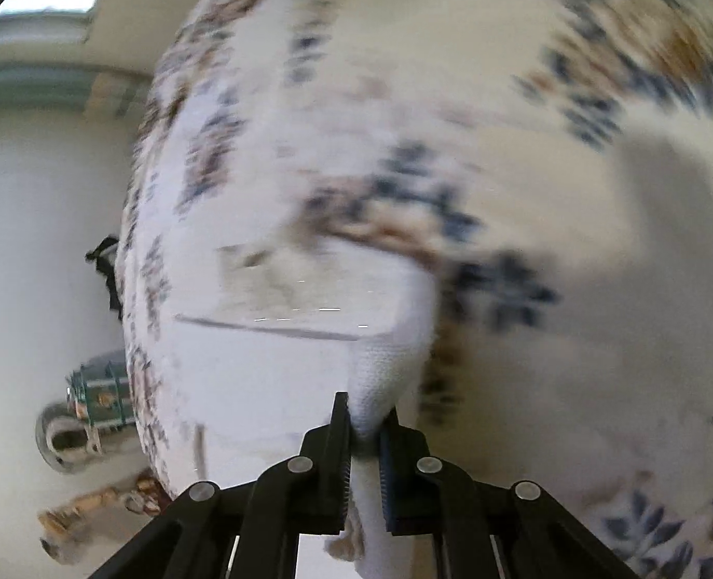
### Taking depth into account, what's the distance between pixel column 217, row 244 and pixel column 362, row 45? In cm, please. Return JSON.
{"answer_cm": 26.9}

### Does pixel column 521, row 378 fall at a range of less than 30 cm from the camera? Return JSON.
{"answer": true}

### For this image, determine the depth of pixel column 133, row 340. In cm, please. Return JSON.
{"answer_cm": 68.7}

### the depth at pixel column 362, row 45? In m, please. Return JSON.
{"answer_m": 0.227}

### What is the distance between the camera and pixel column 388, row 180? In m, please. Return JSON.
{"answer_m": 0.205}

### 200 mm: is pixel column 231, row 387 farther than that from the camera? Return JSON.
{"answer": true}

